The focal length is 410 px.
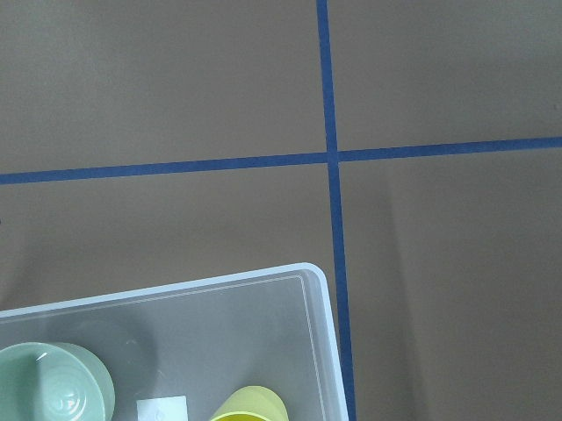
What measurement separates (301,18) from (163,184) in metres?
0.201

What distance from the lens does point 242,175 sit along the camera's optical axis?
374 millimetres

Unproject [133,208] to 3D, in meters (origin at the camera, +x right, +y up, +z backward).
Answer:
(-0.135, 0.004, -0.375)

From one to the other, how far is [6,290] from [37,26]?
251 mm

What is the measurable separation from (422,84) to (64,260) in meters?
0.366

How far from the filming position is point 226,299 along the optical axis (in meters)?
0.366

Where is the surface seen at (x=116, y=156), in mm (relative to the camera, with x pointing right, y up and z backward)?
(-153, 52, -379)

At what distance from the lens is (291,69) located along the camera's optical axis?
378 millimetres

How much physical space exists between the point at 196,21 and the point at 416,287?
0.318 metres

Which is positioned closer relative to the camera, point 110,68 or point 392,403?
point 392,403

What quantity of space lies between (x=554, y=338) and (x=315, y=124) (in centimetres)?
28.4

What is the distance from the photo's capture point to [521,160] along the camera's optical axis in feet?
1.201

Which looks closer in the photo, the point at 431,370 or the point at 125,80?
the point at 431,370

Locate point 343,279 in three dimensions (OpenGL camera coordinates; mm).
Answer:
(56, -60, -366)

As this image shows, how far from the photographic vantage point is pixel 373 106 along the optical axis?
1.227 feet

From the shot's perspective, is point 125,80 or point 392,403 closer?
point 392,403

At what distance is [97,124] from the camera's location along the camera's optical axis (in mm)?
382

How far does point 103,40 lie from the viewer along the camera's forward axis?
1.266 ft

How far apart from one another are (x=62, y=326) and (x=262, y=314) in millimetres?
181

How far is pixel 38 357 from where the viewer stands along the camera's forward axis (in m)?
0.366

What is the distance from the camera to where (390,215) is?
367 mm
